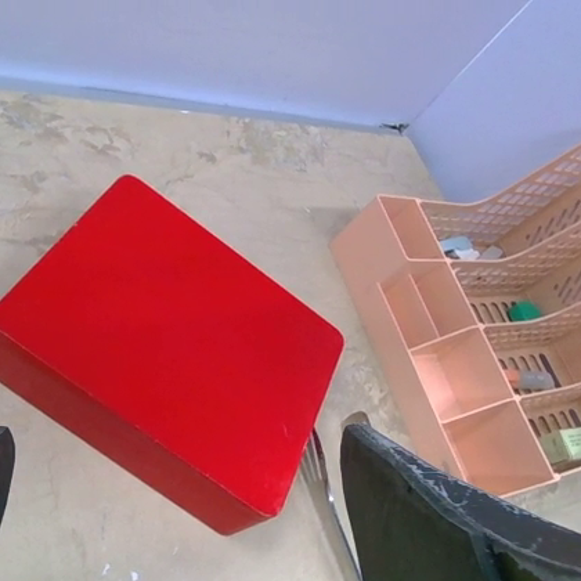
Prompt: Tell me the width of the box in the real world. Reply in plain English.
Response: The real-world width of the box is close to 24.2 cm.

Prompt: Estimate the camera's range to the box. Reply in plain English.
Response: Relative to the camera, the box sits at a depth of 41.0 cm.

